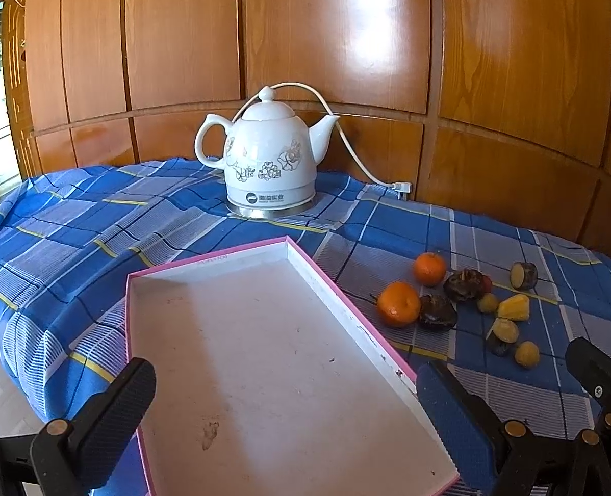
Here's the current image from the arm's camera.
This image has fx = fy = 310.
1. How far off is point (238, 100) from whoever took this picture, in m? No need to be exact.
Approx. 0.63 m
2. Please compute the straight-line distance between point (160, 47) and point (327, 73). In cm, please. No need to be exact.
Approx. 44 cm
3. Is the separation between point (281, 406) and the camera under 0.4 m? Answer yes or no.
Yes
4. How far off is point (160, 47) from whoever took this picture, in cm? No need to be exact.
Approx. 60 cm
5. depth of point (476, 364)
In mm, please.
Approx. 248 mm
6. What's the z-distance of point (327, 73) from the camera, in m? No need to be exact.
Approx. 0.54 m
